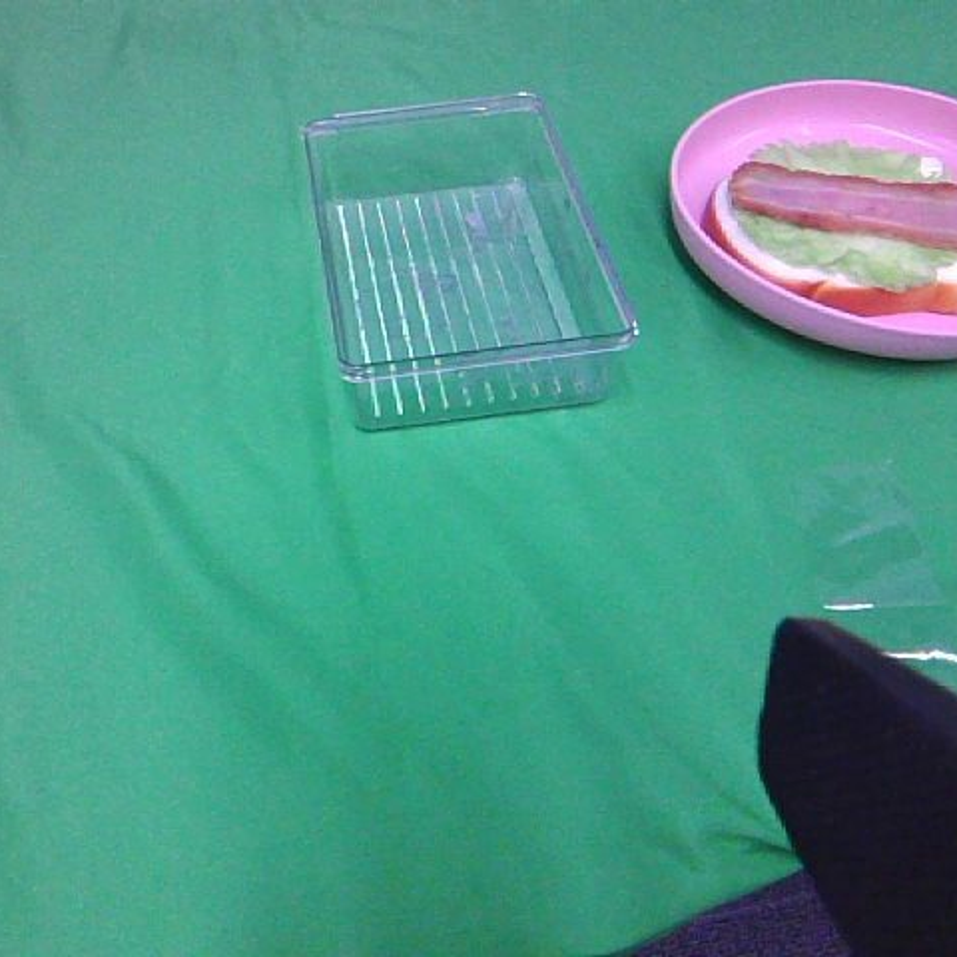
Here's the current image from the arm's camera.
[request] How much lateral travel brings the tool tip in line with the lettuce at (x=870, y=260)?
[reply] 0.248 m to the right, more or less.
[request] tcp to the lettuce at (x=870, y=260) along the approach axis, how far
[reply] The lettuce at (x=870, y=260): 0.373 m.
